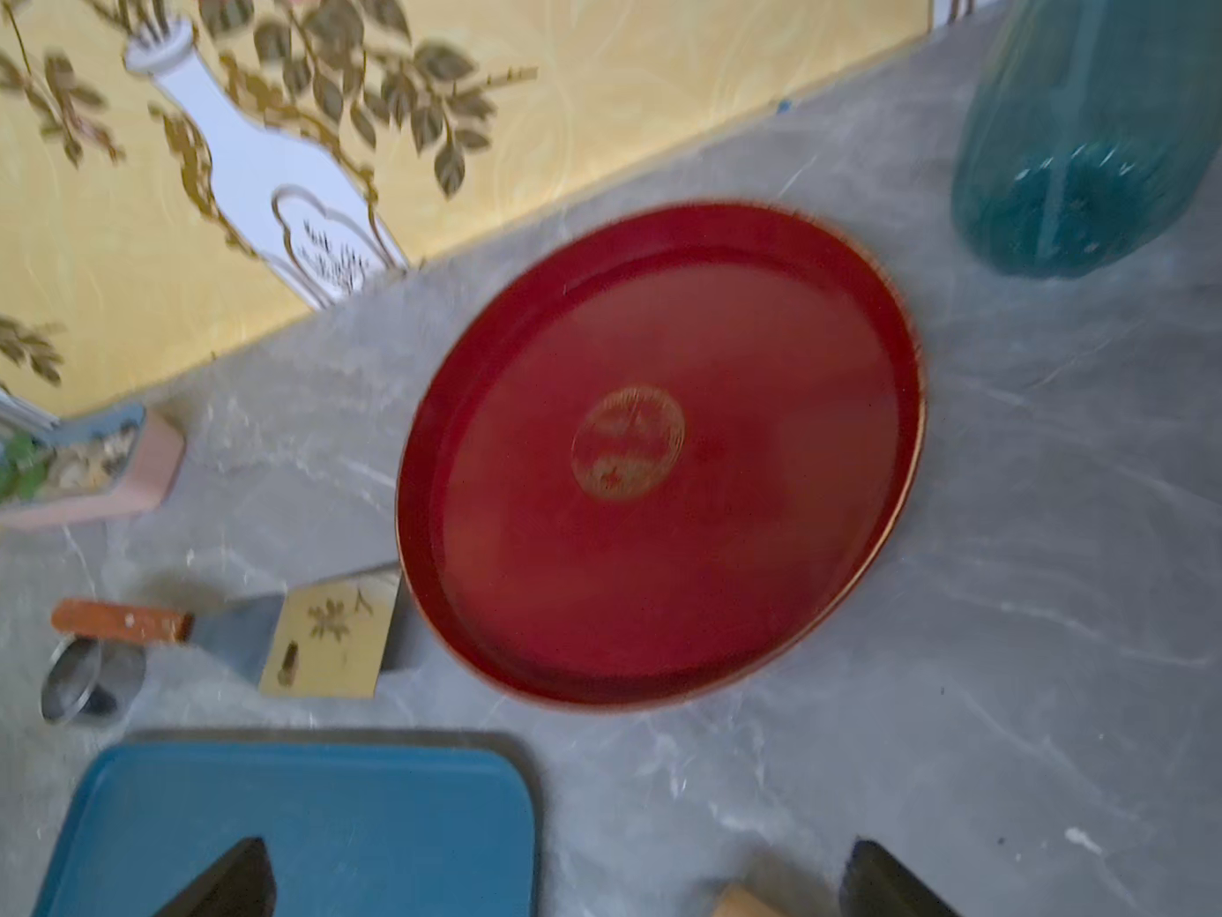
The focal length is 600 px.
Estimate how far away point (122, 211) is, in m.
0.521
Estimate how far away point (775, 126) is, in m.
0.421
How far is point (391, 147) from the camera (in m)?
0.474
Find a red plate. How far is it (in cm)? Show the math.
Position in the image: (658, 451)
Edge pixels: (460, 657), (862, 255)
Apparent span = √((862 − 460)² + (657 − 255)²) = 569 px
Physical span ≈ 29.6 cm
Distance = focal length × physical span ÷ apparent span = 600 × 29.6 ÷ 569 = 31.2 cm
